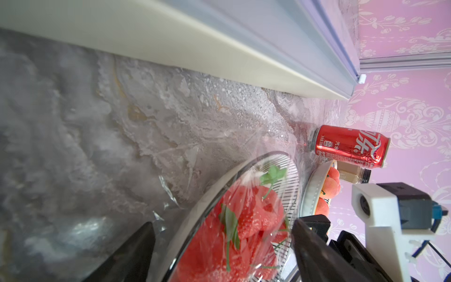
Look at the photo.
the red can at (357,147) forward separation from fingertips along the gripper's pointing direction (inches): 7.5
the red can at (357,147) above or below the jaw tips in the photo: above
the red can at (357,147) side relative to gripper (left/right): right
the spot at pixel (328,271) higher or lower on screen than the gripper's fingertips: lower
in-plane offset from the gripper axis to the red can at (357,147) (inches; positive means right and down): (9.7, 2.3)
